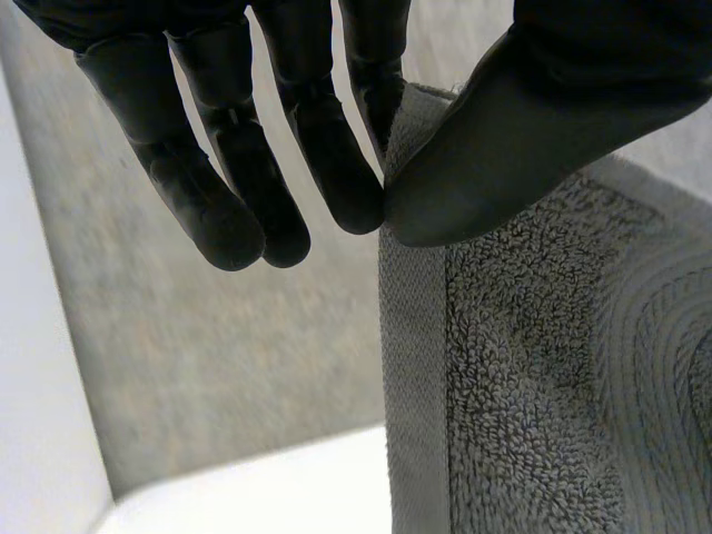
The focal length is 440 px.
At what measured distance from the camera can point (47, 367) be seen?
54.2cm

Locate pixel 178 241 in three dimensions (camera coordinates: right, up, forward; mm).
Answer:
(-259, 42, 632)

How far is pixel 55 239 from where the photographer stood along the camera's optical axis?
0.608 metres

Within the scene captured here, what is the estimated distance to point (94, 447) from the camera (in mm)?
603

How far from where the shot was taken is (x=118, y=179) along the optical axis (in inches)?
24.32

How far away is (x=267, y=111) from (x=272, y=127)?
0.023 metres

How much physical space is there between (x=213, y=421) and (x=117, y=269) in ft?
0.858

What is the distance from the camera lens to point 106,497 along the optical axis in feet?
1.979

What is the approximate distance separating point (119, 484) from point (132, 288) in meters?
0.286

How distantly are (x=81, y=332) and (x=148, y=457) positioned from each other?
0.682 ft

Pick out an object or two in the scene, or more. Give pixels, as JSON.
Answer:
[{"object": "towel", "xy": [524, 366]}]

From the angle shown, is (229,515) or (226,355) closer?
(229,515)

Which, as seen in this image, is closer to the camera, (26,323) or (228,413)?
(26,323)

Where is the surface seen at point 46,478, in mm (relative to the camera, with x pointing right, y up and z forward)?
(-355, -238, 495)

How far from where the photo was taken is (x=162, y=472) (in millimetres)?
642

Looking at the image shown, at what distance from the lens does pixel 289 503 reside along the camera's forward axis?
52.4cm

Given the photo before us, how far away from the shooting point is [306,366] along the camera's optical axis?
0.666 metres

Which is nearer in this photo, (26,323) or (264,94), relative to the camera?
(26,323)
